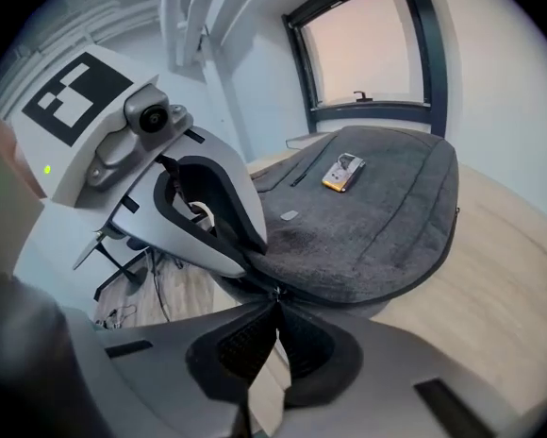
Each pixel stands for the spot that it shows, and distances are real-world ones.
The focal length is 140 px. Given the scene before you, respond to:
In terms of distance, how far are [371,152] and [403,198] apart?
0.356 feet

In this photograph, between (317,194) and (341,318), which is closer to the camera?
(341,318)

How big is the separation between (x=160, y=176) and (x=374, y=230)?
183mm

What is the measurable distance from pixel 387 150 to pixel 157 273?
7.991ft

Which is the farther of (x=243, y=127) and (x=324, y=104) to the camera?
(x=243, y=127)

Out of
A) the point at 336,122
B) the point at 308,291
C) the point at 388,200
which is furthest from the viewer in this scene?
the point at 336,122

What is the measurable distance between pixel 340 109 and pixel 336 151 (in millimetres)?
879

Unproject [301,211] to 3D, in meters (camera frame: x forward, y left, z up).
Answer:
(0.185, -0.037, 0.009)

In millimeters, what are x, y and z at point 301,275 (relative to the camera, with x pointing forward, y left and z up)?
(91, -19, -38)

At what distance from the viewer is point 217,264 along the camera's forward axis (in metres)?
0.09

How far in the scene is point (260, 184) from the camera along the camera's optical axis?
289mm

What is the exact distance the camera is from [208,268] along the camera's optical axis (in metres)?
0.08

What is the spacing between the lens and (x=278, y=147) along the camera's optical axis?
3.921 ft

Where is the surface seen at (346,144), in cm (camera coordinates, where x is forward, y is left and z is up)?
(23.6, -13.6, 14.2)

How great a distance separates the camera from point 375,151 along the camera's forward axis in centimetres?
19.9

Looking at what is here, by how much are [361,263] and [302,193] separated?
15.2cm

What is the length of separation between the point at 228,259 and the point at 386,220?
0.516 ft

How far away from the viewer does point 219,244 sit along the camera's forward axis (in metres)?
0.09

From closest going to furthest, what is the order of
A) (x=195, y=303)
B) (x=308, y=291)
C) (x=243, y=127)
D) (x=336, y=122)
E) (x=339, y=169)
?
1. (x=308, y=291)
2. (x=339, y=169)
3. (x=336, y=122)
4. (x=195, y=303)
5. (x=243, y=127)

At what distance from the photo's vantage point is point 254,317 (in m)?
0.07

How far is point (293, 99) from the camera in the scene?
90.0 centimetres

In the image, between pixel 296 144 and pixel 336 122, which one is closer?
pixel 296 144

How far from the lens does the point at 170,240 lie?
7.5 centimetres
